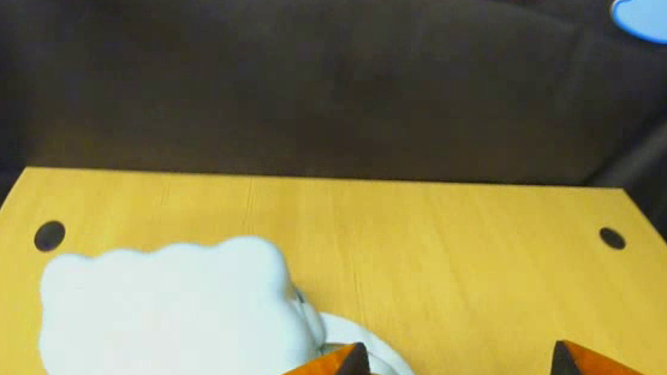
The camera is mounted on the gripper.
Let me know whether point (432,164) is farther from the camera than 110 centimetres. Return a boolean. false
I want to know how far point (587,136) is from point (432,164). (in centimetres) around 28.9 centimetres
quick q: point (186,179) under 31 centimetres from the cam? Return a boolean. false
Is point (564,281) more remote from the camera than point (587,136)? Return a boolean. false
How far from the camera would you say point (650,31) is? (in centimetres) around 39.2 centimetres
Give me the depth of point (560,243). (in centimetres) around 48.9 centimetres
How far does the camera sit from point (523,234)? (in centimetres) around 49.9 centimetres
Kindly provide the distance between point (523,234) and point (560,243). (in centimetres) around 6.4 centimetres
